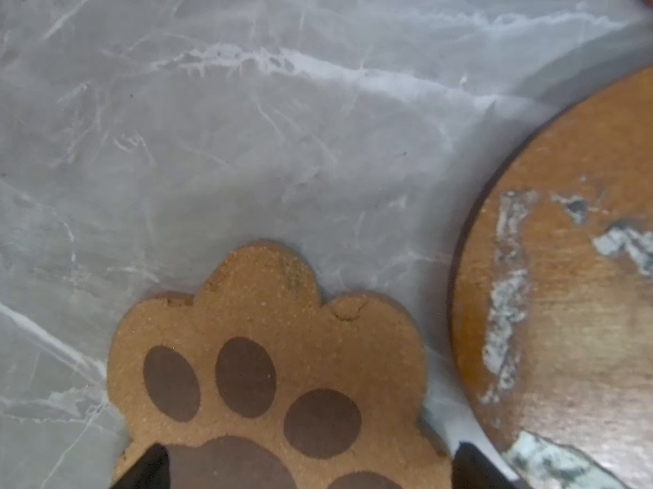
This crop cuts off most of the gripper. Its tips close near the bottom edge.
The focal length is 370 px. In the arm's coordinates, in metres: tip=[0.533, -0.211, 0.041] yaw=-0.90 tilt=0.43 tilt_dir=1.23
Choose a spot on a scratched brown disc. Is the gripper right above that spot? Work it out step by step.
Scratched brown disc: at (649, 287)
Where the gripper would land: (321, 432)
Gap right in the image ~ 0.076 m
Gap up in the image ~ 0.046 m
Image right, in the arm's axes = (cos(yaw), sin(yaw)) = (cos(-0.90), sin(-0.90)) = (0.622, -0.783)
Image up, in the arm's axes = (-sin(yaw), cos(yaw)) = (0.783, 0.622)
Move = gap right * image right + gap up * image up = 0.076 * (0.622, -0.783) + 0.046 * (0.783, 0.622) = (0.083, -0.031) m
Goal = tip + move = (0.533, -0.211) + (0.083, -0.031) = (0.616, -0.242) m
Length of the move = sqrt(0.083**2 + (-0.031)**2) = 0.089 m
Lined up (within 0.02 m)? 0.089 >= 0.02, so no
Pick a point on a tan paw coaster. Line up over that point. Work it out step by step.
Tan paw coaster: at (276, 384)
Where the gripper would land: (321, 432)
Gap right in the image ~ -0.014 m
Gap up in the image ~ 0.013 m
Image right, in the arm's axes = (cos(yaw), sin(yaw)) = (cos(-0.90), sin(-0.90)) = (0.622, -0.783)
Image up, in the arm's axes = (-sin(yaw), cos(yaw)) = (0.783, 0.622)
Move = gap right * image right + gap up * image up = -0.014 * (0.622, -0.783) + 0.013 * (0.783, 0.622) = (0.001, 0.019) m
Goal = tip + move = (0.533, -0.211) + (0.001, 0.019) = (0.534, -0.192) m
Length of the move = sqrt(0.001**2 + 0.019**2) = 0.019 m
Lined up before the move (within 0.02 m)? 0.019 < 0.02, so yes
